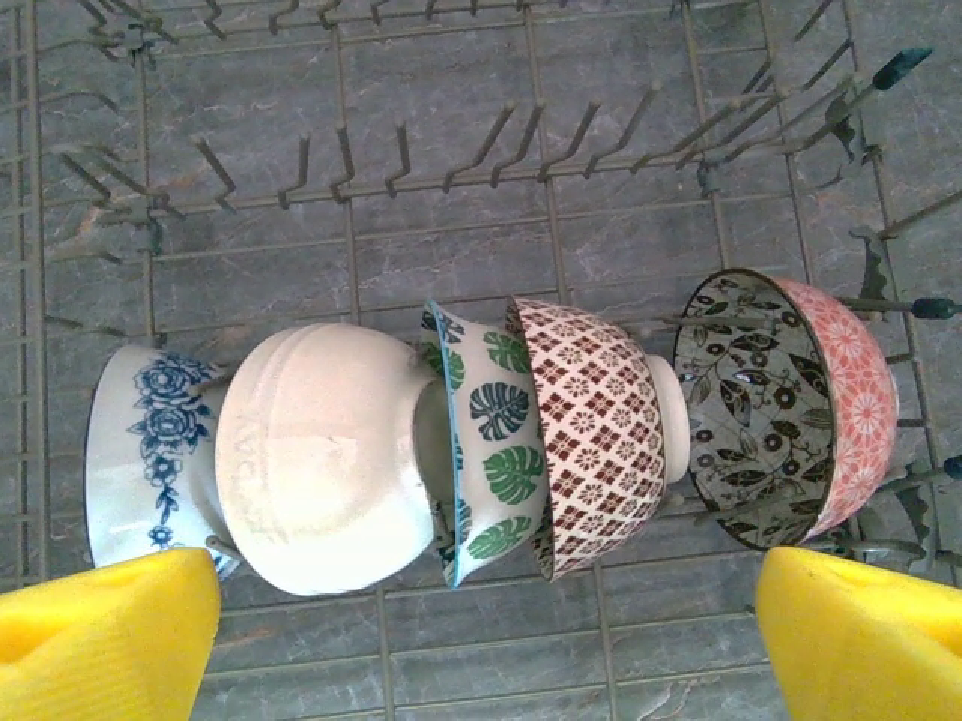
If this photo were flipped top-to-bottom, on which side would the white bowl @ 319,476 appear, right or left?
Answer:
Left.
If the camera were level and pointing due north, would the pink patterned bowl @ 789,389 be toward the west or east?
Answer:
East.
